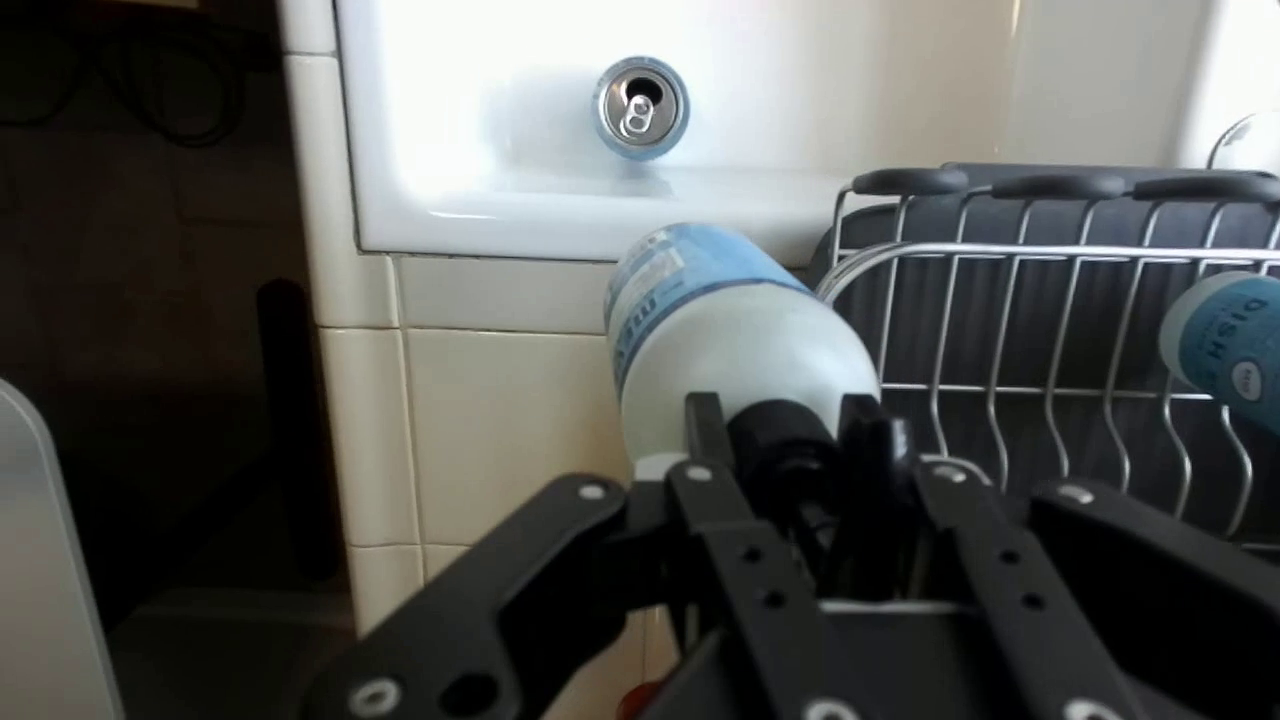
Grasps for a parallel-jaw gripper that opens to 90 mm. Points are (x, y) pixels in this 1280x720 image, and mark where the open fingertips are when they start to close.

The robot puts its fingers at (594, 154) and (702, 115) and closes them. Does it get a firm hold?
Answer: No

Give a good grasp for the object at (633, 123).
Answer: [[579, 103], [703, 118]]

